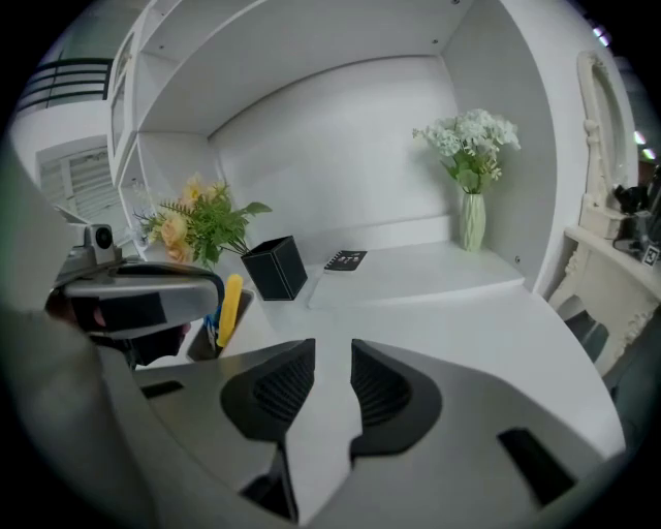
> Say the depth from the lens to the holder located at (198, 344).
17.4 cm.
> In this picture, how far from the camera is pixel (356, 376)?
9.4 cm.
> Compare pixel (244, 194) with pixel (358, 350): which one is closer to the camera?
Pixel (358, 350).
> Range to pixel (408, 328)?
19.4 cm.
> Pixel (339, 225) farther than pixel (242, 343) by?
24.8 cm.
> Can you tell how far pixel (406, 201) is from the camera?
35.4 cm.
